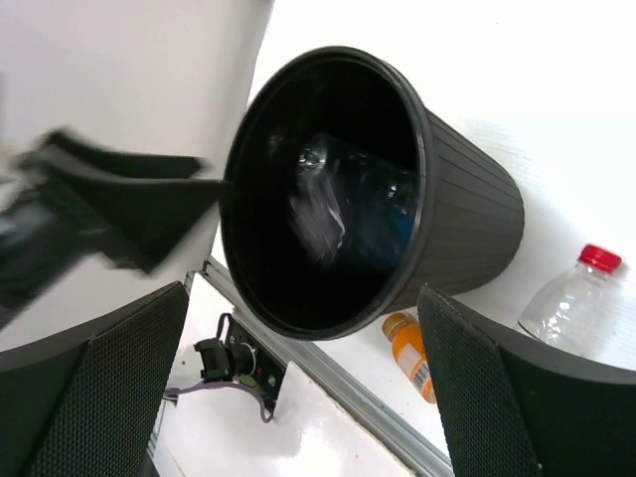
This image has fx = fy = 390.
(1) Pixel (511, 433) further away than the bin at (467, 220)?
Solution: No
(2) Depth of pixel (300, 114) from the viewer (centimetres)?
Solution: 39.1 cm from the camera.
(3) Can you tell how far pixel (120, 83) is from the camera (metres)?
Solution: Looks like 0.758 m.
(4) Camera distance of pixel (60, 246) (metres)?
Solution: About 0.263 m.
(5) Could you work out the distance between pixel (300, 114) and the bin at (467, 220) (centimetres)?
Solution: Best guess: 19.6 cm.
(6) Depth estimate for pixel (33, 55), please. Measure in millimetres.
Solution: It's roughly 657 mm from the lens.
